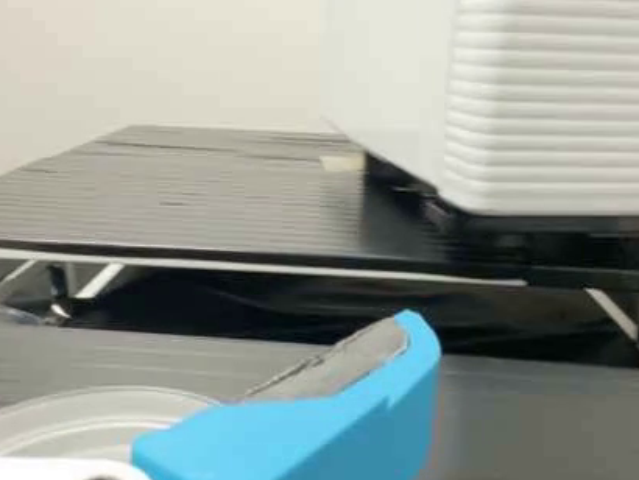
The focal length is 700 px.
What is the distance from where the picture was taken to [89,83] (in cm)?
107.8

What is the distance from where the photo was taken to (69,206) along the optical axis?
19.58 inches

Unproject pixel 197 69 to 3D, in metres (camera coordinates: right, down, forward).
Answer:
(-0.185, -0.258, 1.063)

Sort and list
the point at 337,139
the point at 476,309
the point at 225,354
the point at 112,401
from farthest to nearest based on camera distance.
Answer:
the point at 337,139
the point at 476,309
the point at 225,354
the point at 112,401

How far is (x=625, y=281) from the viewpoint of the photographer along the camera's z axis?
1.302ft

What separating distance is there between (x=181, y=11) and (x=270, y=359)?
88.2cm

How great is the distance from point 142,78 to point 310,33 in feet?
0.872

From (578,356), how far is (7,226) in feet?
1.728

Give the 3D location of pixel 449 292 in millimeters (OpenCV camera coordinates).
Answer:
(155, 62, 835)

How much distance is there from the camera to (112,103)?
1.085 m

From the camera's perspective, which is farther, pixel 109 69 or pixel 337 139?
pixel 109 69

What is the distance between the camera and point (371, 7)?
503 mm

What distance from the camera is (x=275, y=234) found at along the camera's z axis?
1.473 ft

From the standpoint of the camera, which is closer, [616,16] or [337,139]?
[616,16]

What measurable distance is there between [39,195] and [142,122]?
591 mm

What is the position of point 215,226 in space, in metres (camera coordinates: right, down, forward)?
(-0.068, -0.009, 0.461)

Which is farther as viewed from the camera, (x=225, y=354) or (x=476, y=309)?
(x=476, y=309)

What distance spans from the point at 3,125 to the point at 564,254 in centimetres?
96.0

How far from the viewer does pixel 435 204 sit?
397mm

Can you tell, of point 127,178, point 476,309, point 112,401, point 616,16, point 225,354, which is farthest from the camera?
point 476,309

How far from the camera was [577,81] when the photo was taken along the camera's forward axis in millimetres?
319

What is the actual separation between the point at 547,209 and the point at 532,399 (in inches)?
4.89

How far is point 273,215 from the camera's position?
1.624 ft
